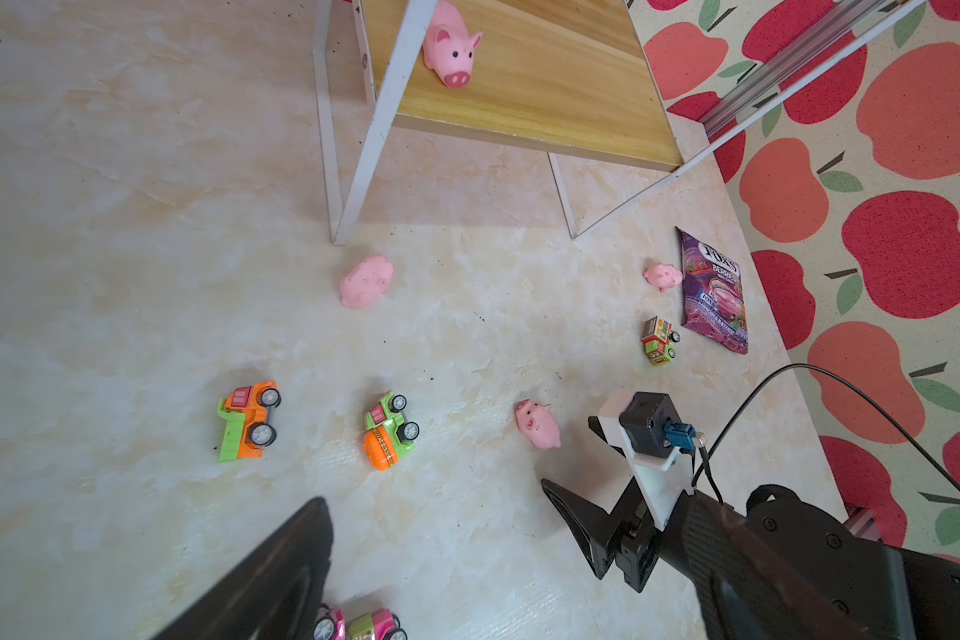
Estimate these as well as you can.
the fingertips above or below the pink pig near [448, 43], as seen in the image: below
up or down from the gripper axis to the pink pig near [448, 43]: up
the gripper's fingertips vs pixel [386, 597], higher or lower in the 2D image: higher
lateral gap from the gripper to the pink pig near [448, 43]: 3.4 cm left
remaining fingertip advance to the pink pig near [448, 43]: 20.7 cm
